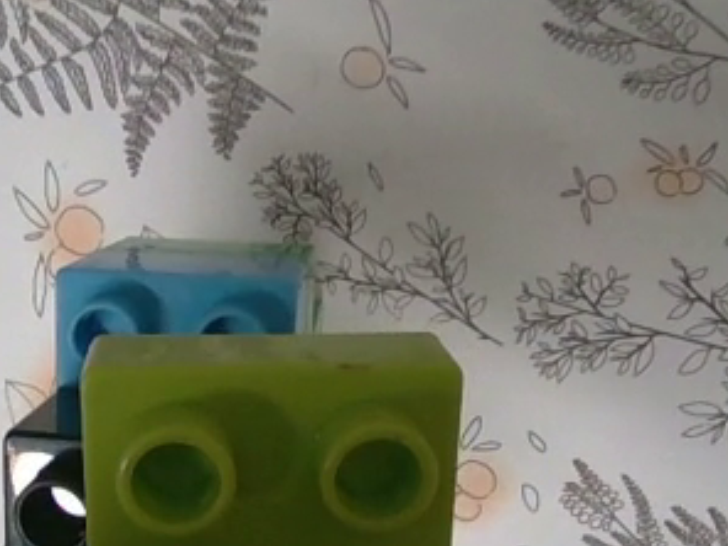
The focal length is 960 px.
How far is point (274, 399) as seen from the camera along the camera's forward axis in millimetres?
84

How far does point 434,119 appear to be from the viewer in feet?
0.634

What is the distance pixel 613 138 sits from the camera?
19.4 cm

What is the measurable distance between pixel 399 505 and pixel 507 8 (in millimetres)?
129

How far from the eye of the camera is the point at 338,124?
193 millimetres

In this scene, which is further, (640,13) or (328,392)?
(640,13)

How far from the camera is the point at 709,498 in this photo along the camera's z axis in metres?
0.204

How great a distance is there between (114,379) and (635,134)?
0.139 metres

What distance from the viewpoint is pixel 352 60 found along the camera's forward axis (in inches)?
7.54

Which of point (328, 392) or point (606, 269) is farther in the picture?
point (606, 269)

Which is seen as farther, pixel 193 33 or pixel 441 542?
pixel 193 33

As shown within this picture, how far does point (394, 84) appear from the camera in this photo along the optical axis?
19.2 centimetres

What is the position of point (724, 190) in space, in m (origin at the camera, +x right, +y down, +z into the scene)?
(0.069, -0.016, 0.195)

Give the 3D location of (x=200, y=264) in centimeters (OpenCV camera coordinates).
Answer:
(-2.3, -0.1, 13.5)

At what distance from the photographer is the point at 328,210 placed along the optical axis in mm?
196

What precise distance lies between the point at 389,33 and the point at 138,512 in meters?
0.132

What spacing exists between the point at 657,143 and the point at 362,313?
6.6 cm
